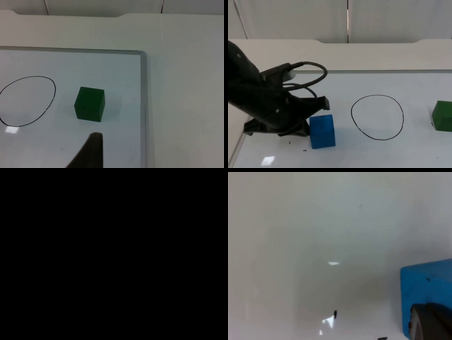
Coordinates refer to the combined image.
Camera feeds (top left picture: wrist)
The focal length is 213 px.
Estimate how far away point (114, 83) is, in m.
0.50
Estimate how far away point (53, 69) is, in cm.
53.8
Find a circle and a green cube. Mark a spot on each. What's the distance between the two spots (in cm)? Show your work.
Circle: pixel (54, 91), depth: about 48.9 cm
Green cube: pixel (90, 103), depth: about 39.9 cm
Difference in the image plane: about 9.2 cm
Depth difference = 48.9 - 39.9 = 9.0 cm
Distance = sqrt(difference in the image plane^2 + depth difference^2) = sqrt(9.2^2 + 9.0^2) = 12.9 cm
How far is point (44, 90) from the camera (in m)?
0.49
